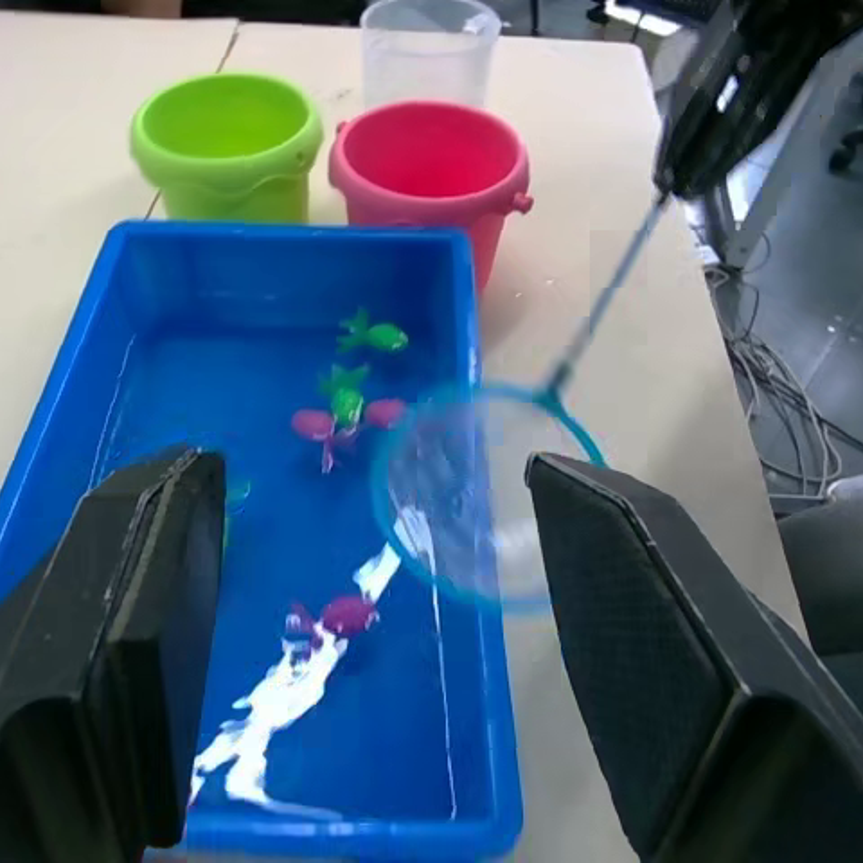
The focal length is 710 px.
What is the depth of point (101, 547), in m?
0.07
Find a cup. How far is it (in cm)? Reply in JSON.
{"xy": [425, 49], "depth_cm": 50.8}
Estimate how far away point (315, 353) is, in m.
0.40
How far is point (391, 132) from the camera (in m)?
0.44
